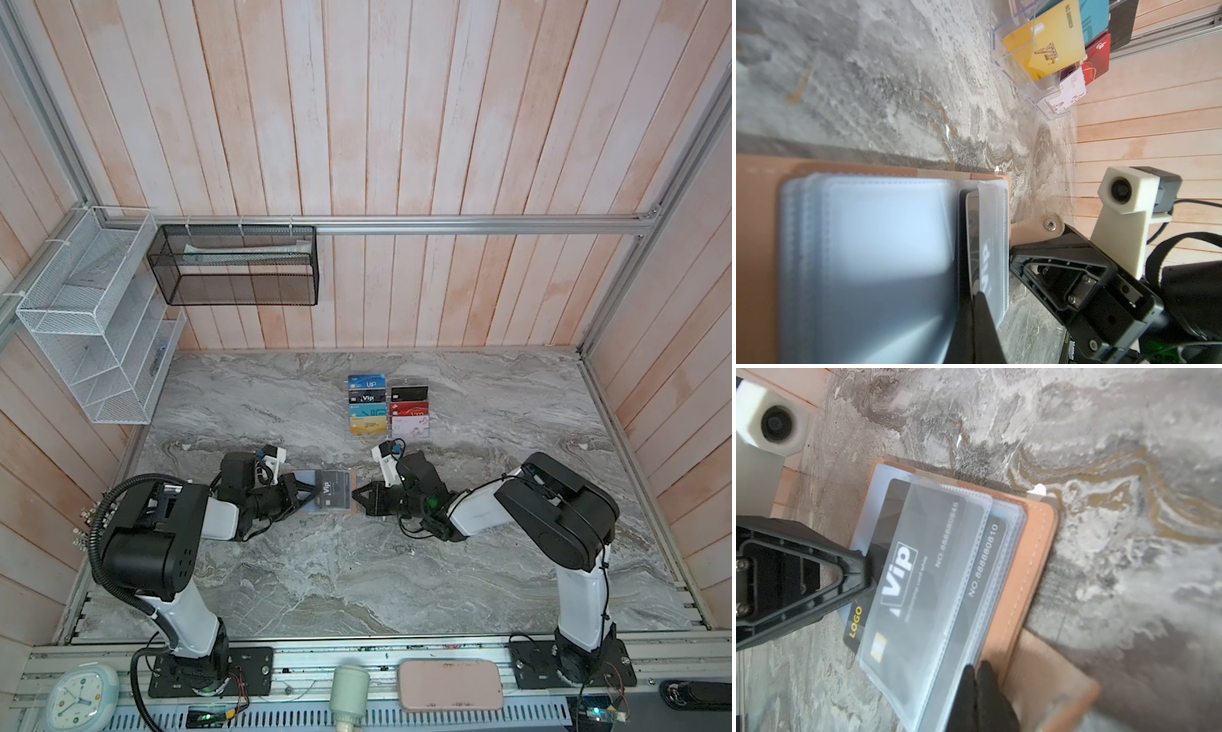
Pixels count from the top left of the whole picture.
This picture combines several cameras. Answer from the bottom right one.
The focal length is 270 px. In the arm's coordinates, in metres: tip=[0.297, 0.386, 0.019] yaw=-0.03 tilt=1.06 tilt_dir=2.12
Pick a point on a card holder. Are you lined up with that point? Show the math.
Card holder: at (1033, 562)
Spot straight below the gripper: (990, 676)
Error right in the picture ≈ 0.025 m
Error up in the picture ≈ 0.035 m
Picture right, in the arm's axes = (cos(yaw), sin(yaw)) = (cos(-0.03), sin(-0.03)) = (1.000, -0.030)
Picture up, in the arm's axes = (-sin(yaw), cos(yaw)) = (0.030, 1.000)
Move = error right · picture right + error up · picture up = 0.025 · (1.000, -0.030) + 0.035 · (0.030, 1.000) = (0.026, 0.034) m
Target = tip + move = (0.297, 0.386) + (0.026, 0.034) = (0.323, 0.420) m
Distance to move = √(0.026² + 0.034²) = 0.043 m
Lined up (within 0.02 m)? 0.043 ≥ 0.02, so no
